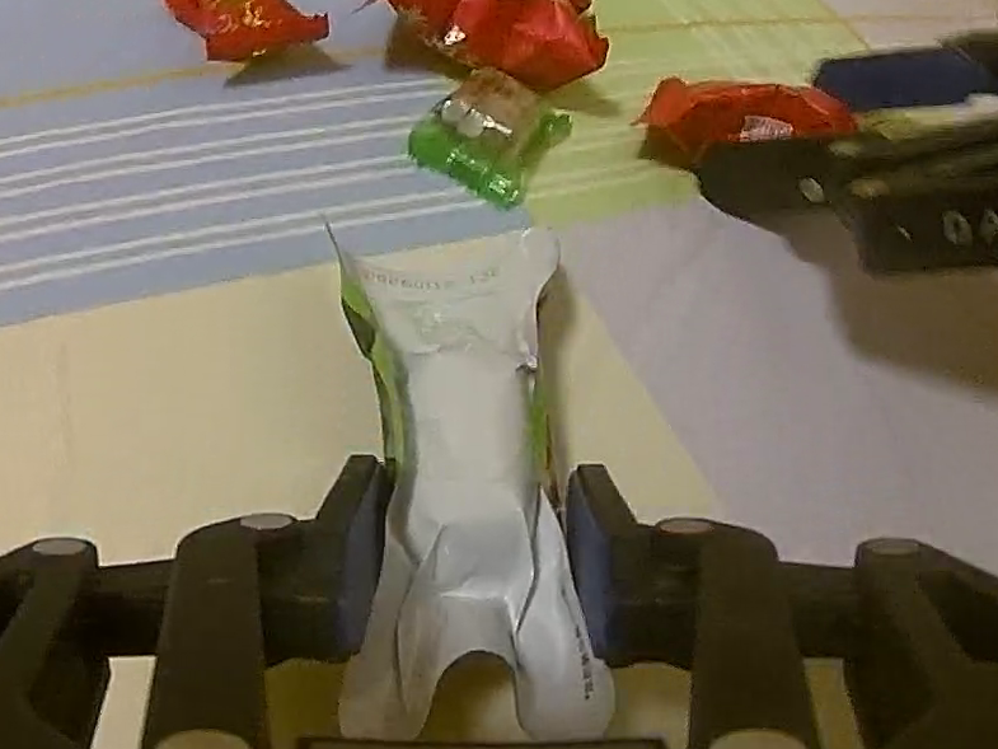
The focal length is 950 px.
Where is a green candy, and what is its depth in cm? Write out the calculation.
Position in the image: (487, 136)
Opposite edges: (456, 184), (519, 87)
Apparent size = sqrt((519 - 456)**2 + (184 - 87)**2) = 116 px
Actual size ~ 3.1 cm
Depth = focal length * actual size / apparent size = 950 * 3.1 / 116 = 25.4 cm
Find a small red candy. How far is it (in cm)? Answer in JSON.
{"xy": [239, 22], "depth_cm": 24.3}
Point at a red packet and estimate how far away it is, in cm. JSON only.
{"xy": [735, 113], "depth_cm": 24.8}
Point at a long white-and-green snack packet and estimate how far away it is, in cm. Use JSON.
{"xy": [462, 378], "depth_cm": 15.7}
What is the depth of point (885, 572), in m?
0.087
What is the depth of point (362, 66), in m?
0.265
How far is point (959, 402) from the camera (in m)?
0.218
